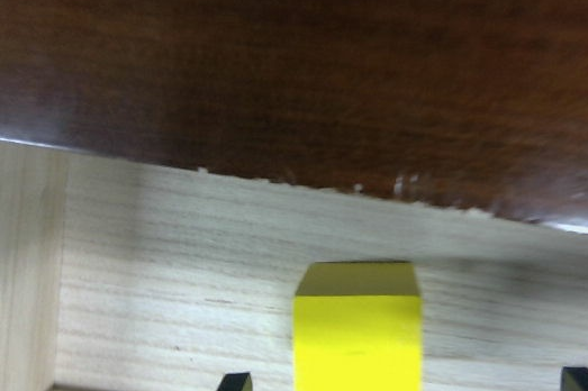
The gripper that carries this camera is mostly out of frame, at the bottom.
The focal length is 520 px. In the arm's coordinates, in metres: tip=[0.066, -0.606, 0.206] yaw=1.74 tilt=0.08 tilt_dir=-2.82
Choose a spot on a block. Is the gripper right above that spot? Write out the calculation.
Block: pixel (358, 311)
Where the gripper would land: (397, 341)
Offset right in the picture: about -0.015 m
Offset up in the picture: about 0.012 m
Picture right, in the arm's axes = (cos(yaw), sin(yaw)) = (cos(1.74), sin(1.74)) = (-0.168, 0.986)
Picture up, in the arm's axes = (-sin(yaw), cos(yaw)) = (-0.986, -0.168)
Move = offset right * picture right + offset up * picture up = -0.015 * (-0.168, 0.986) + 0.012 * (-0.986, -0.168) = (-0.009, -0.017) m
Target = tip + move = (0.066, -0.606) + (-0.009, -0.017) = (0.057, -0.623) m
Length of the move = sqrt((-0.009)^2 + (-0.017)^2) = 0.019 m
Lined up (within 0.02 m)? 0.019 < 0.02, so yes
